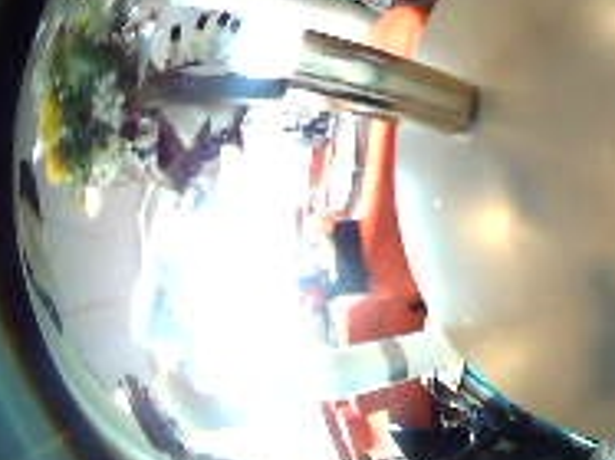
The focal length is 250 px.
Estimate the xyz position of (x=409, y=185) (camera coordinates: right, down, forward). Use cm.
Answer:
(21.7, -9.5, 51.4)

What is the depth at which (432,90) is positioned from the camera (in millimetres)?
276

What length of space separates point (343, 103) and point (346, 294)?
96.6 centimetres

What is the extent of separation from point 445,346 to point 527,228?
0.37 metres

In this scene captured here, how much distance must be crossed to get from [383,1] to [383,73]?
4.01 meters

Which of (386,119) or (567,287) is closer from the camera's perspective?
(567,287)

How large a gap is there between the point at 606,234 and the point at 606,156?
8.1 centimetres

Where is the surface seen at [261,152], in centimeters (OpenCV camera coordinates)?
(-105.3, -154.8, 554.3)

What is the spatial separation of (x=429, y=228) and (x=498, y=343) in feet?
0.80

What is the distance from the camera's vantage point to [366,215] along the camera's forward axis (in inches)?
46.99

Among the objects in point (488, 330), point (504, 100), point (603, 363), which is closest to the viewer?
point (603, 363)

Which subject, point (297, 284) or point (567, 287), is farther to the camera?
point (297, 284)

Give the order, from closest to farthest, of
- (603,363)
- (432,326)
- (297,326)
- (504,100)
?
(603,363) < (504,100) < (432,326) < (297,326)

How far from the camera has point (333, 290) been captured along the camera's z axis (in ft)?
4.02

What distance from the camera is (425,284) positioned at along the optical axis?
1.492ft

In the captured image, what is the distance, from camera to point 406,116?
30.6 cm

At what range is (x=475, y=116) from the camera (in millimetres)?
290

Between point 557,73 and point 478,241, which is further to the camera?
point 478,241

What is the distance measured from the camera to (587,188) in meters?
0.13

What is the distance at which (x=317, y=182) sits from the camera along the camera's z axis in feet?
13.04

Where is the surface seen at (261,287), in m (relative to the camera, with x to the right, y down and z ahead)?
(-0.990, 1.157, 5.569)

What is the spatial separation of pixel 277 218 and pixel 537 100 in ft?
18.63

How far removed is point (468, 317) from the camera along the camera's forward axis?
329 millimetres
